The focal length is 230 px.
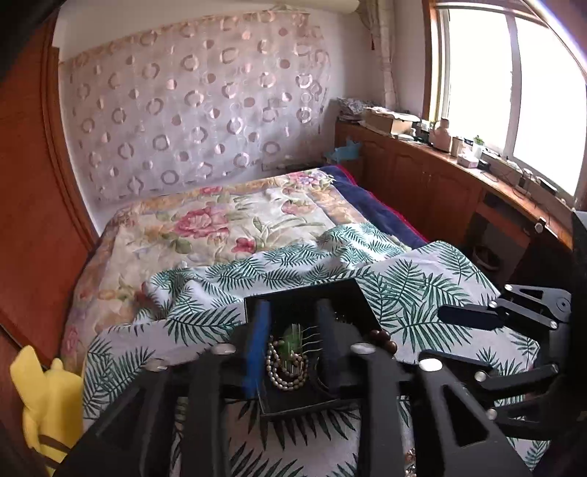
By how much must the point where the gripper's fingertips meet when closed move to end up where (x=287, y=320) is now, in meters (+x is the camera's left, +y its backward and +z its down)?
(0.007, -0.123, 0.047)

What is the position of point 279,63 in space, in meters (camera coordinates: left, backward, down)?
(0.112, -1.389, -1.540)

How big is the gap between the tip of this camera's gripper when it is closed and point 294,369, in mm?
125

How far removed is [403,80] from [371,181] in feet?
3.39

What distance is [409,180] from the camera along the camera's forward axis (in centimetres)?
136.2

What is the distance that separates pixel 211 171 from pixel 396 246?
5.353ft

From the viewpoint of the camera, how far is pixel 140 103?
1170 millimetres

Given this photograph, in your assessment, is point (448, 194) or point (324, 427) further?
point (448, 194)

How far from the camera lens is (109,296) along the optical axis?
556 mm

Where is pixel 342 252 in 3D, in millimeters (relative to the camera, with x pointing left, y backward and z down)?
(-151, -684, 9)

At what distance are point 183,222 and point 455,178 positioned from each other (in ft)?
4.89

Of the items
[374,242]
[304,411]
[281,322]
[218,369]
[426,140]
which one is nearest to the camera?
[218,369]

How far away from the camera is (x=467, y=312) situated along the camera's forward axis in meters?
0.13

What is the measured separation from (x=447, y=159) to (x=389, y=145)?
0.48 meters

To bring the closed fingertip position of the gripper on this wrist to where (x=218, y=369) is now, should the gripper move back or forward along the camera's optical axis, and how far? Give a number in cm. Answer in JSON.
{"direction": "back", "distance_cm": 6.4}

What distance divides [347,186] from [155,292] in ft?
3.54

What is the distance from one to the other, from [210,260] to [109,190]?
1.59m

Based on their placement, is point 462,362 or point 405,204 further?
point 405,204

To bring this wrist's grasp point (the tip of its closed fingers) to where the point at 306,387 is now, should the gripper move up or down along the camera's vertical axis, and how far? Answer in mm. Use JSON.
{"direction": "down", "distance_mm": 109}

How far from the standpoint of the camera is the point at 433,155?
1113 millimetres

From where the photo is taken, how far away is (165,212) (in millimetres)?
1040

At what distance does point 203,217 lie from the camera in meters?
1.00

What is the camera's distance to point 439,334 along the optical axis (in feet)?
0.80

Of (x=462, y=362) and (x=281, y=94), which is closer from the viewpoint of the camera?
(x=462, y=362)

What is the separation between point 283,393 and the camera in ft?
0.66

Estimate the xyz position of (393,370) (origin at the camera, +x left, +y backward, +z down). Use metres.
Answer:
(-0.035, -0.065, 0.042)

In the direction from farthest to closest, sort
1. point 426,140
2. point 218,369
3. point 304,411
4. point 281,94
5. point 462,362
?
point 281,94, point 426,140, point 304,411, point 462,362, point 218,369
